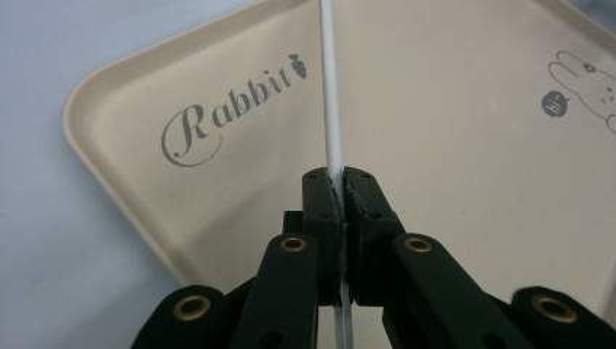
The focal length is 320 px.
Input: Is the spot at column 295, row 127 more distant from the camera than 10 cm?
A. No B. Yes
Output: B
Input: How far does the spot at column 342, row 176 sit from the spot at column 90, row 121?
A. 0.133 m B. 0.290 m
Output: A
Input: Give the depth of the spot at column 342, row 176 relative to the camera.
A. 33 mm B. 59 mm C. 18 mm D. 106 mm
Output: D
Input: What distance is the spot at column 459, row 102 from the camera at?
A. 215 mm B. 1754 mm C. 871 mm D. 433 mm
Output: A
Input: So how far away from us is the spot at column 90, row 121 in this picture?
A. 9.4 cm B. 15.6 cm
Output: B
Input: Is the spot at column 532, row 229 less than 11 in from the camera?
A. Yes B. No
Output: A
